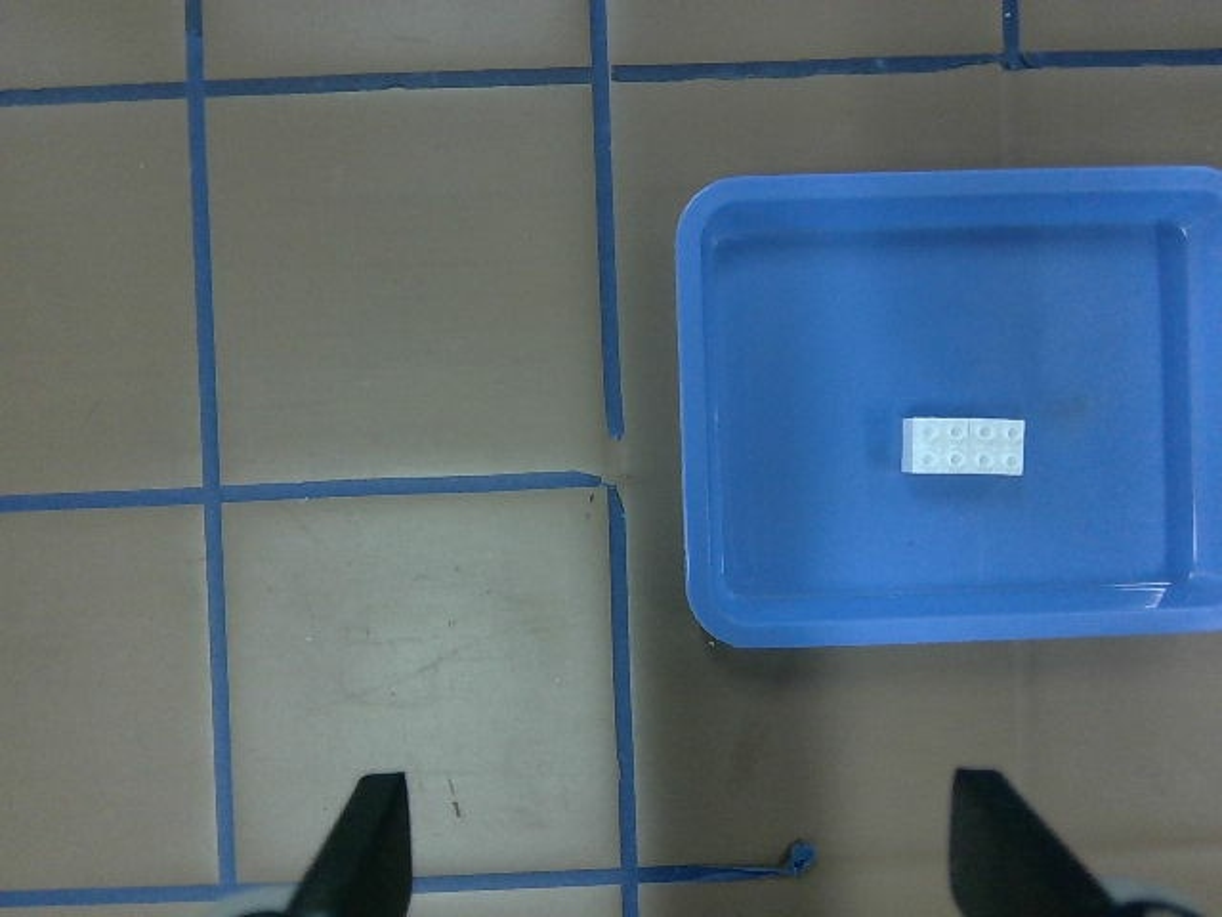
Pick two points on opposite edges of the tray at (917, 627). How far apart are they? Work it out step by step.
Physical size ≈ 26.7 cm
Edge pixels: (947, 170), (958, 640)
Size in pixels = √((958 − 947)² + (640 − 170)²) = 470 px
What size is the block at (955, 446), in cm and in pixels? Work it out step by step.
Physical size ≈ 6.8 cm
Edge pixels: (904, 445), (1022, 448)
Size in pixels = √((1022 − 904)² + (448 − 445)²) = 118 px
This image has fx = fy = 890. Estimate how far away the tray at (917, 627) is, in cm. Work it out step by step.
Distance = focal length × physical size / size in pixels = 890 × 26.7 / 470 = 50.6 cm
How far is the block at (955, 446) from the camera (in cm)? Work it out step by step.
Distance = focal length × physical size / size in pixels = 890 × 6.8 / 118 = 51.3 cm
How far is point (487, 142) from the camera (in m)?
0.530
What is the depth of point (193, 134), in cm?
52.9
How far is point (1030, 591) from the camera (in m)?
0.532
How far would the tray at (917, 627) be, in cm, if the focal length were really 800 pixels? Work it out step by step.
Distance = focal length × physical size / size in pixels = 800 × 26.7 / 470 = 45.4 cm
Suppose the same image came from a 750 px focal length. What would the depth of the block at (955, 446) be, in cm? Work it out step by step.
Distance = focal length × physical size / size in pixels = 750 × 6.8 / 118 = 43.2 cm
